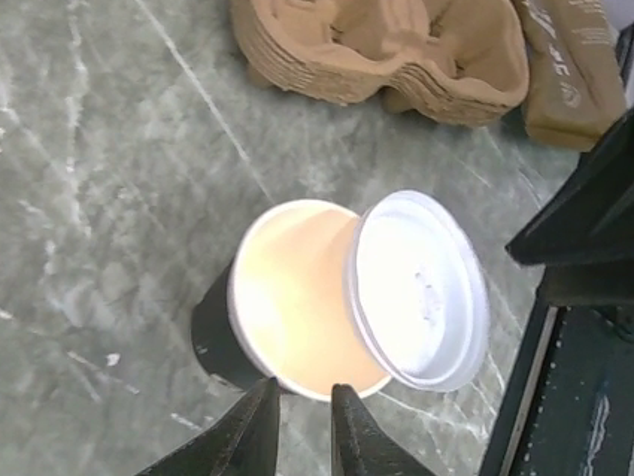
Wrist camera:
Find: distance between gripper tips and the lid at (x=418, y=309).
about 12.9 centimetres

